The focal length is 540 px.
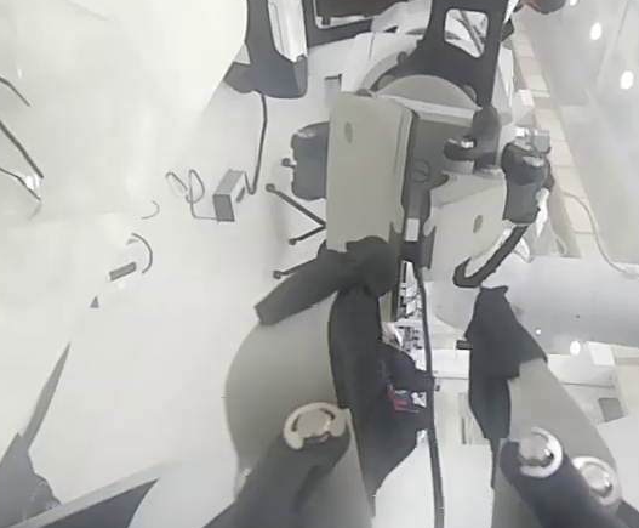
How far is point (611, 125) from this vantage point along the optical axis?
18.031ft

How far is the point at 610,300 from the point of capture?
0.463 m

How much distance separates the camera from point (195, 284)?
2.212m

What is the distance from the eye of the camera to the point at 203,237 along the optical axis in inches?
90.00

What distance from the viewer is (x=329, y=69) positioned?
2.661 meters

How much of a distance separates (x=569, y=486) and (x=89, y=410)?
1638 mm

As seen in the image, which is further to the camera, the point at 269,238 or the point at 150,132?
the point at 269,238

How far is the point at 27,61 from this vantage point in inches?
12.49

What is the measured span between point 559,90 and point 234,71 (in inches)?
200.62

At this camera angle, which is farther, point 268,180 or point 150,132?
point 268,180

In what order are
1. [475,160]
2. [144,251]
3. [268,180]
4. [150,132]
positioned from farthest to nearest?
[268,180], [144,251], [150,132], [475,160]

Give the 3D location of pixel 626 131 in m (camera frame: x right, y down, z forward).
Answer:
(3.278, -1.411, 5.320)

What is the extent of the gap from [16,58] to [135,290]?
153.3 cm

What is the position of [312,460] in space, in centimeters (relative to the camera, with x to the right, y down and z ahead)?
(0.0, 3.3, 9.0)

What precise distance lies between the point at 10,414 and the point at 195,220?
196.4 cm

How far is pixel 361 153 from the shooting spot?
144 mm

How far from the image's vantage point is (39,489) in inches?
32.20
